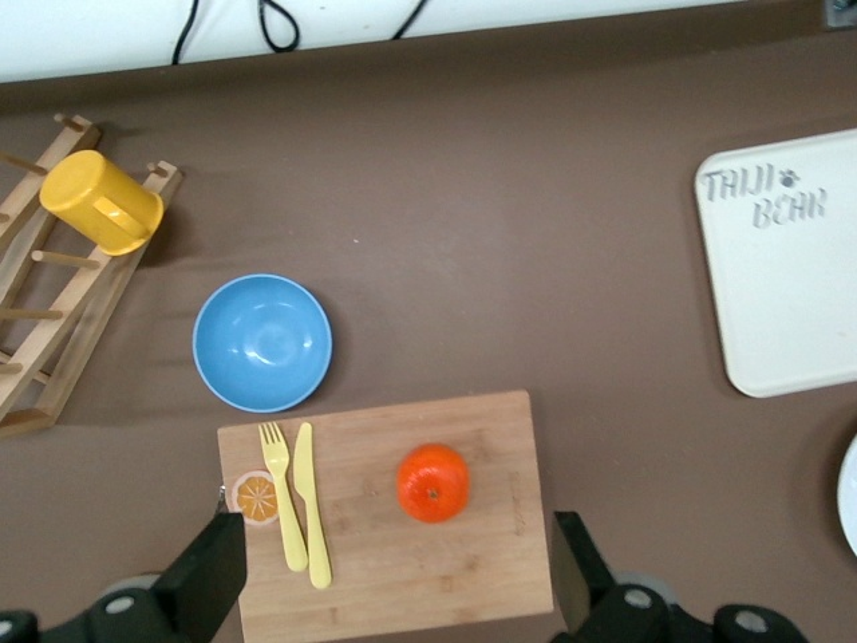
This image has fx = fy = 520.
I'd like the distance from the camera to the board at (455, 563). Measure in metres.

0.545 metres

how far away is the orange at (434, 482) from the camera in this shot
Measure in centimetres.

48.6 centimetres

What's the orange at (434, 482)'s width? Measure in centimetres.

6.9 centimetres

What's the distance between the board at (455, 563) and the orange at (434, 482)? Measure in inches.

4.7 inches

